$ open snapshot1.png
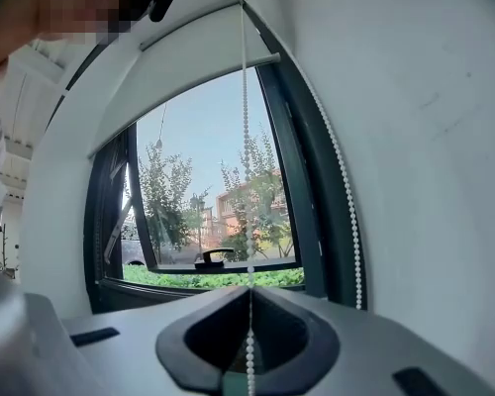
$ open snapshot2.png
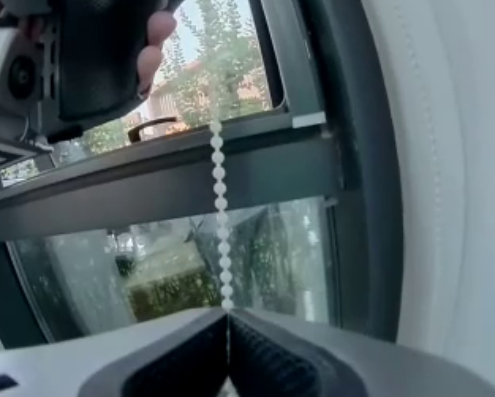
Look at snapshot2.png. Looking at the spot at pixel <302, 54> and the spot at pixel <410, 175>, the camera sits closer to the spot at pixel <410, 175>.
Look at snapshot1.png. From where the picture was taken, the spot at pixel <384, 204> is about 11 cm away.
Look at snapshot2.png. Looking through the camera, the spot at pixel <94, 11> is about 8 cm away.
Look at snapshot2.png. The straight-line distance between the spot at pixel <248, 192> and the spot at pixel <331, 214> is 14 cm.
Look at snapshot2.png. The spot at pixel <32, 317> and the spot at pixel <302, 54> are 80 cm apart.
